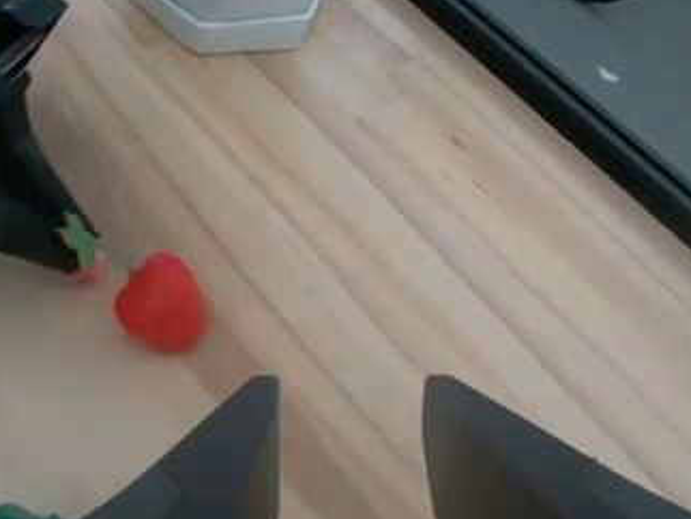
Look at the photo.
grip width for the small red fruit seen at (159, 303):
4 centimetres.
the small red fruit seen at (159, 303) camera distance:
30 centimetres.
